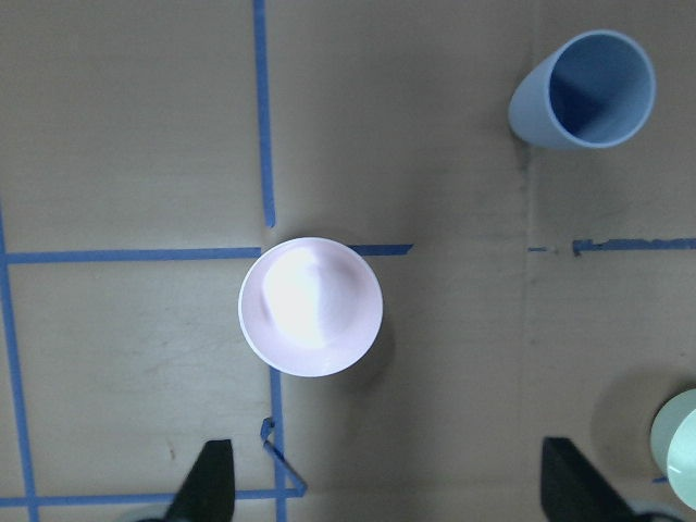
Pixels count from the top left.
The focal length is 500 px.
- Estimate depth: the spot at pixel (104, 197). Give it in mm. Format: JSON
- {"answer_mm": 442}
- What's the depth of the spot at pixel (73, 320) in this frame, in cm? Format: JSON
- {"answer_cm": 45.6}
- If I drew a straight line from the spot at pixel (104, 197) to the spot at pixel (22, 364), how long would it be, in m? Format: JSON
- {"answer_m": 0.175}
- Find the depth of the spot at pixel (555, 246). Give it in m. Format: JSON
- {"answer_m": 0.465}
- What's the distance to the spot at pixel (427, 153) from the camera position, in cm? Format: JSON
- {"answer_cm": 44.8}
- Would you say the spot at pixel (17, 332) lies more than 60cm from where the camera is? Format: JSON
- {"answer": false}
